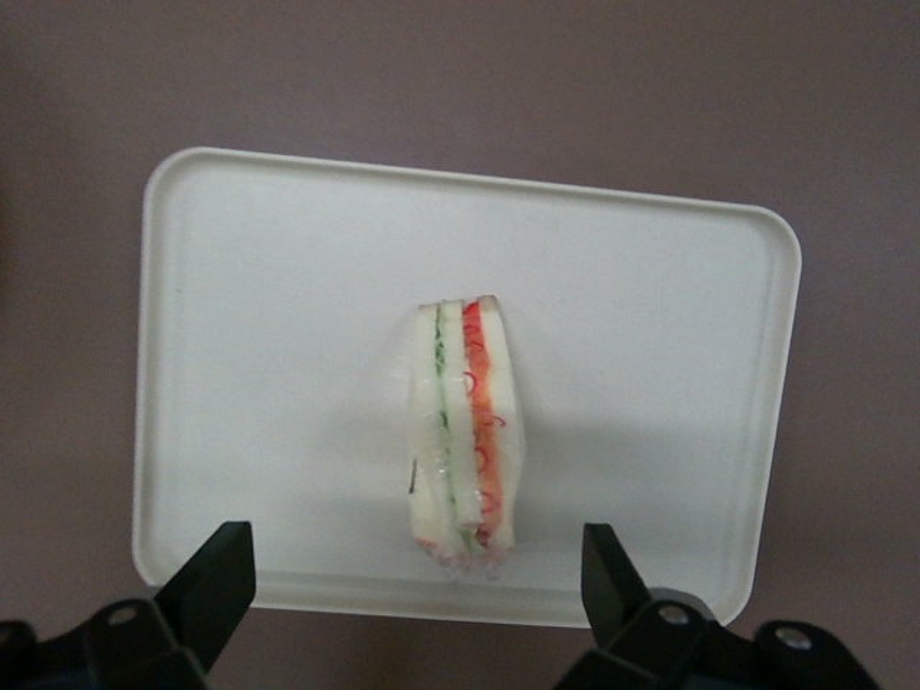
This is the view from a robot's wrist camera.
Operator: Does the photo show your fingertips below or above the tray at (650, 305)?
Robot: Below.
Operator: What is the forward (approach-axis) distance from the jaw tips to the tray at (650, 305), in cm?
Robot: 18.2 centimetres.
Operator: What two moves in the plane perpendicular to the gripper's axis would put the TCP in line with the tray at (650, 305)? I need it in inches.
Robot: Right: 4.9 inches; up: 2.0 inches.
